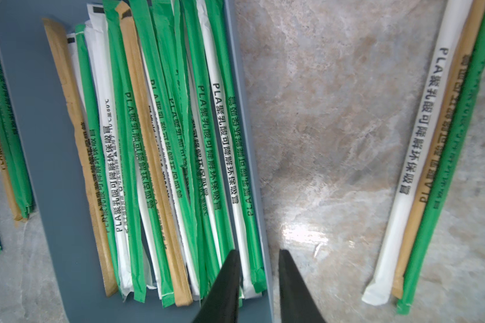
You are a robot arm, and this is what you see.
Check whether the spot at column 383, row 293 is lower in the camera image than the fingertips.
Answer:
Yes.
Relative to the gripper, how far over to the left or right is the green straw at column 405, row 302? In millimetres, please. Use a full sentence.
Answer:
To be in line with the green straw at column 405, row 302, the fingertips should slide 102 millimeters to the right.
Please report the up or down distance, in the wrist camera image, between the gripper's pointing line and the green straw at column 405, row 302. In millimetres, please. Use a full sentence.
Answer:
From the hand camera's perspective, the green straw at column 405, row 302 is offset from the gripper centerline by 71 millimeters down.
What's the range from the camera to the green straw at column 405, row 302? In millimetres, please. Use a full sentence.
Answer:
The photo places the green straw at column 405, row 302 at a depth of 144 millimeters.
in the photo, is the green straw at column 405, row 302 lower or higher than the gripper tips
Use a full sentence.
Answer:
In the photo, the green straw at column 405, row 302 appears lower than the gripper tips.
